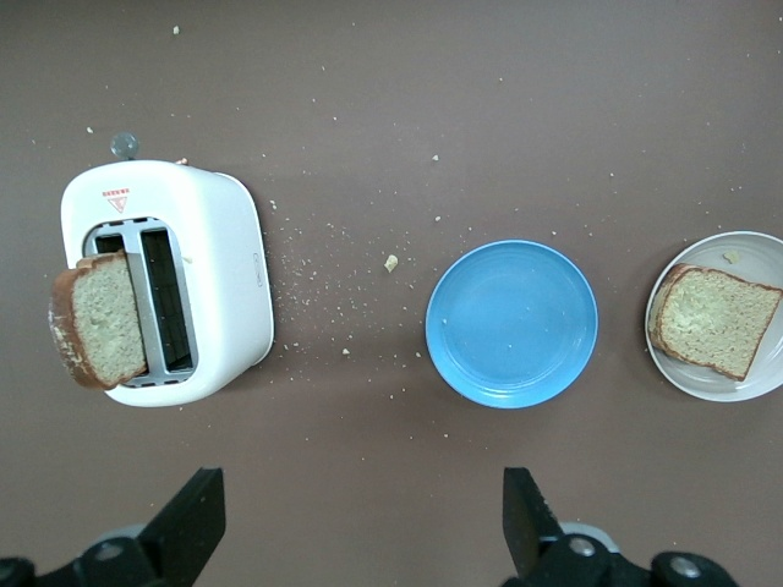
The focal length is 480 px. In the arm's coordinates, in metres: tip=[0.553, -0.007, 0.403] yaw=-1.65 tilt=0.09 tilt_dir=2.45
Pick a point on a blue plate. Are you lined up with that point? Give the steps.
Blue plate: pixel (512, 312)
Spot straight below the gripper: (405, 294)
Offset right in the picture ≈ 0.126 m
Offset up in the picture ≈ -0.022 m
Picture right, in the arm's axes = (cos(yaw), sin(yaw)) = (cos(-1.65), sin(-1.65)) = (-0.079, -0.997)
Picture up, in the arm's axes = (-sin(yaw), cos(yaw)) = (0.997, -0.079)
Move = offset right × picture right + offset up × picture up = 0.126 × (-0.079, -0.997) + (-0.022) × (0.997, -0.079) = (-0.032, -0.124) m
Target = tip + move = (0.553, -0.007) + (-0.032, -0.124) = (0.521, -0.131) m
Length of the move = √((-0.032)² + (-0.124)²) = 0.128 m
Lined up (within 0.02 m)? 0.128 ≥ 0.02, so no
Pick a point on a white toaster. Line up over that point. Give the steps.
White toaster: pixel (184, 220)
Spot straight below the gripper: (405, 294)
Offset right in the picture ≈ -0.182 m
Offset up in the picture ≈ 0.093 m
Picture right, in the arm's axes = (cos(yaw), sin(yaw)) = (cos(-1.65), sin(-1.65)) = (-0.079, -0.997)
Picture up, in the arm's axes = (-sin(yaw), cos(yaw)) = (0.997, -0.079)
Move = offset right × picture right + offset up × picture up = -0.182 × (-0.079, -0.997) + 0.093 × (0.997, -0.079) = (0.107, 0.174) m
Target = tip + move = (0.553, -0.007) + (0.107, 0.174) = (0.660, 0.167) m
Length of the move = √(0.107² + 0.174²) = 0.204 m
Lined up already (within 0.02 m)? 0.204 ≥ 0.02, so no
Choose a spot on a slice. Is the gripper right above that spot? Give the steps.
Slice: pixel (93, 317)
Spot straight below the gripper: (405, 294)
Offset right in the picture ≈ -0.235 m
Offset up in the picture ≈ 0.019 m (as if seen from straight overhead; perspective puts the point's pixel below the landing spot)
Picture right, in the arm's axes = (cos(yaw), sin(yaw)) = (cos(-1.65), sin(-1.65)) = (-0.079, -0.997)
Picture up, in the arm's axes = (-sin(yaw), cos(yaw)) = (0.997, -0.079)
Move = offset right × picture right + offset up × picture up = -0.235 × (-0.079, -0.997) + 0.019 × (0.997, -0.079) = (0.038, 0.233) m
Target = tip + move = (0.553, -0.007) + (0.038, 0.233) = (0.591, 0.226) m
Length of the move = √(0.038² + 0.233²) = 0.236 m
Lined up (within 0.02 m)? 0.236 ≥ 0.02, so no
